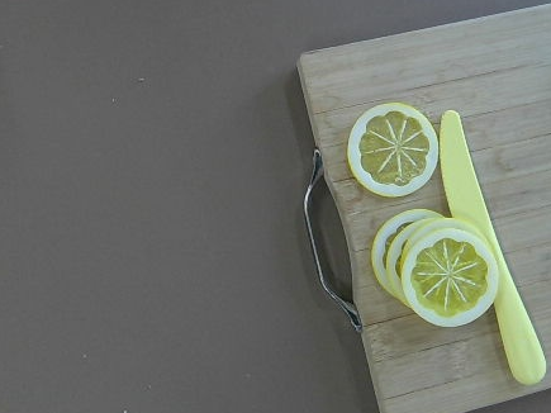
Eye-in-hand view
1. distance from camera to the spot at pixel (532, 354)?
roughly 0.357 m
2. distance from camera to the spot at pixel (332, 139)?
roughly 0.366 m
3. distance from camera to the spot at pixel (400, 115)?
roughly 0.366 m
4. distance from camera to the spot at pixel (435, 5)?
roughly 0.392 m
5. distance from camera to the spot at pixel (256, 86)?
roughly 0.382 m
